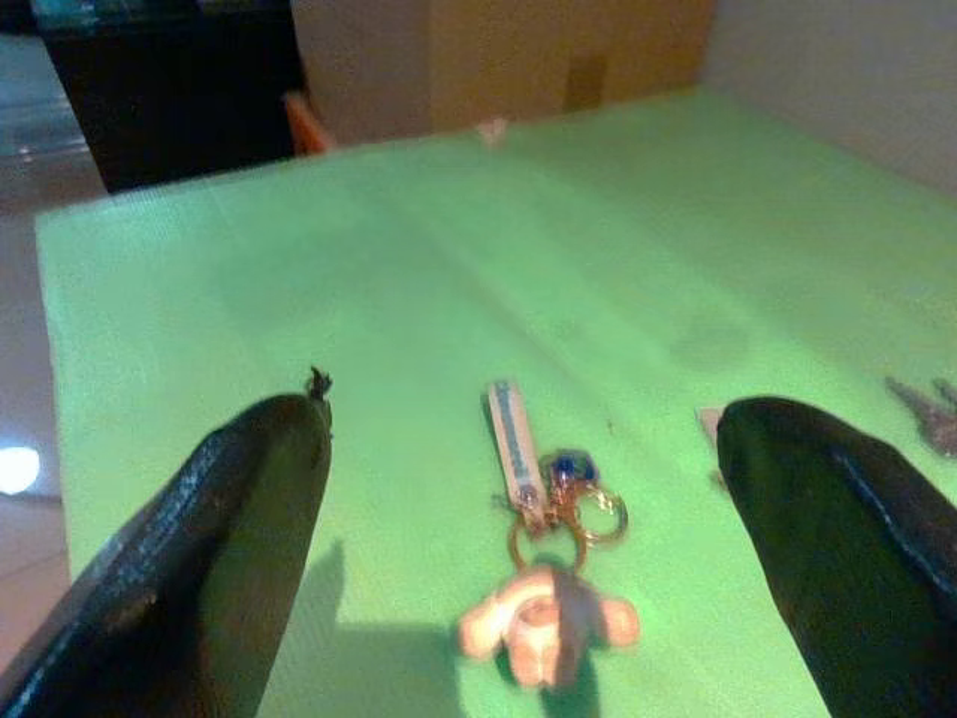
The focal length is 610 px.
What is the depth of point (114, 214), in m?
0.34
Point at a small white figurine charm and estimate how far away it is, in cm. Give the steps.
Pixel: (546, 612)
Endpoints: (514, 578), (576, 671)
Apparent span = √((576 − 514)² + (671 − 578)²) = 112 px
Actual span ≈ 3.2 cm
Distance = focal length × actual span / apparent span = 610 × 3.2 / 112 = 17.4 cm
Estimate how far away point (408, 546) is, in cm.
20.9
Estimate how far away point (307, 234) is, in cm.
34.1
